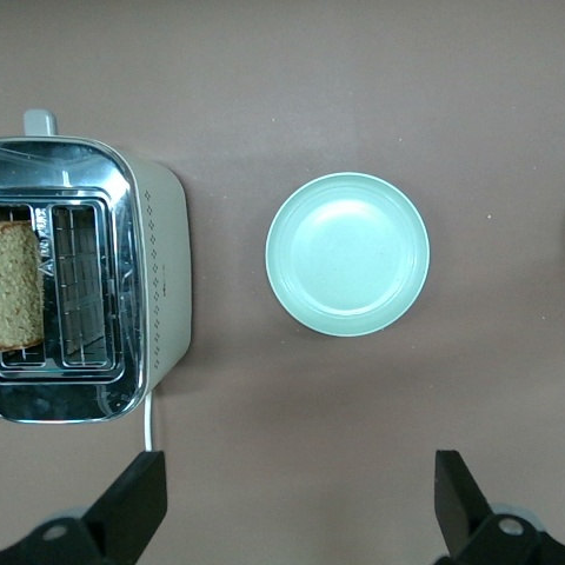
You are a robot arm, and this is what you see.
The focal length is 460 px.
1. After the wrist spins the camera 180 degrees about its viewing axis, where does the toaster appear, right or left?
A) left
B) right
B
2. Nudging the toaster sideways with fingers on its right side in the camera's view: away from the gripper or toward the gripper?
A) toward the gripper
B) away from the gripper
B
